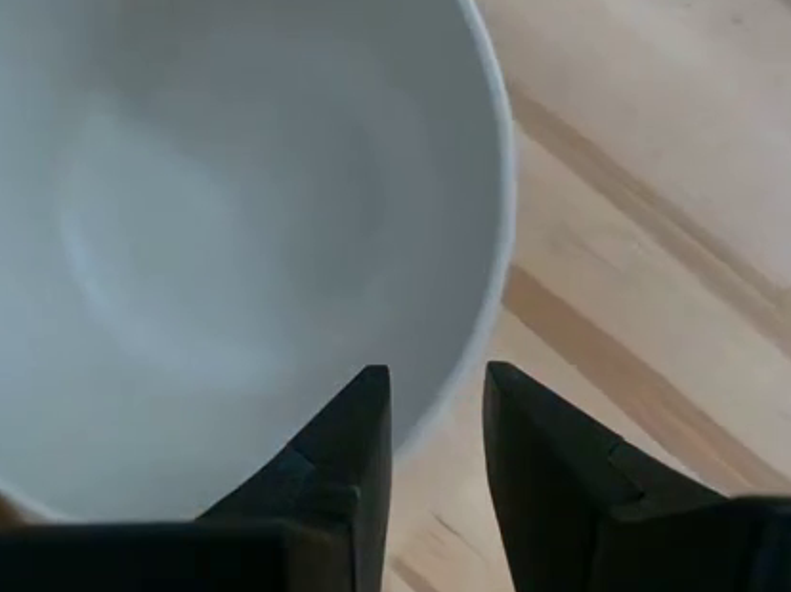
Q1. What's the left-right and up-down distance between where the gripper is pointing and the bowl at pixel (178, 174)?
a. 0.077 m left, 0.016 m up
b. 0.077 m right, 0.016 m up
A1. a. 0.077 m left, 0.016 m up

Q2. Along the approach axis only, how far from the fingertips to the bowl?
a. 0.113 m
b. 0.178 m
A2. a. 0.113 m

